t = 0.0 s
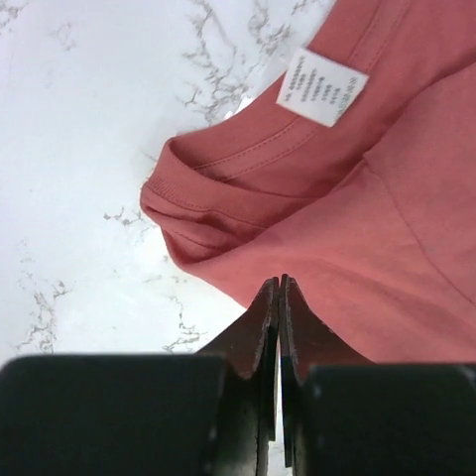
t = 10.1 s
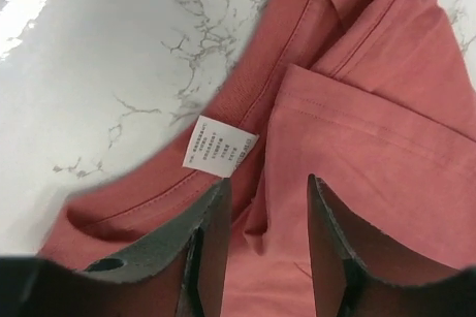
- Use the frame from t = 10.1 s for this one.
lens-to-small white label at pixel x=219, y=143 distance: 7.7 inches.
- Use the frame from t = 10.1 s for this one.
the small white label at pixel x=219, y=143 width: 1.1 inches.
